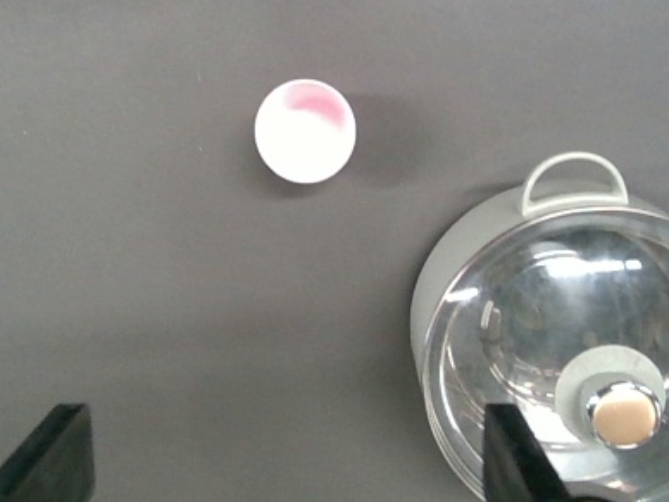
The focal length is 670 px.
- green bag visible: no
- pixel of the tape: not in frame
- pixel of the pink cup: (306,131)
